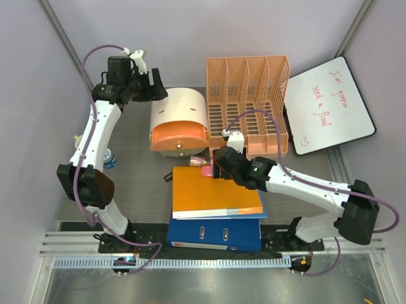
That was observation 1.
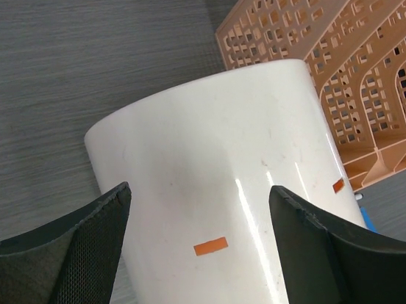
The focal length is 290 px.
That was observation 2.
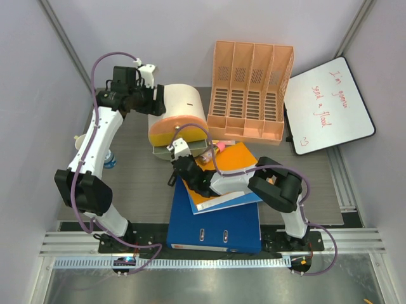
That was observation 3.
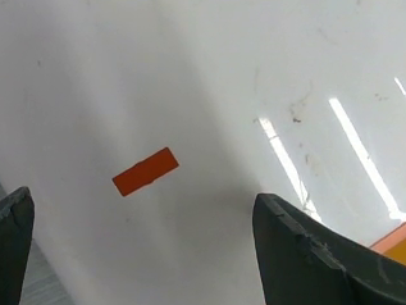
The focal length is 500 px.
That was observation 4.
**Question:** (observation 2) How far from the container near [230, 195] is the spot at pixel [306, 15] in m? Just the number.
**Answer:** 0.218

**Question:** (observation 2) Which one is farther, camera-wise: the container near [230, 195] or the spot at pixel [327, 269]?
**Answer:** container near [230, 195]

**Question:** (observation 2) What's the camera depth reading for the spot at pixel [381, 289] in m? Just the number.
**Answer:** 0.059

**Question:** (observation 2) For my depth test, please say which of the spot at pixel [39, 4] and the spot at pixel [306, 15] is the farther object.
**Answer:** spot at pixel [39, 4]

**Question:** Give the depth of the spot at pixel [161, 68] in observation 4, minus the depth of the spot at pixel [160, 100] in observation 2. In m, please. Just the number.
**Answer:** -0.042

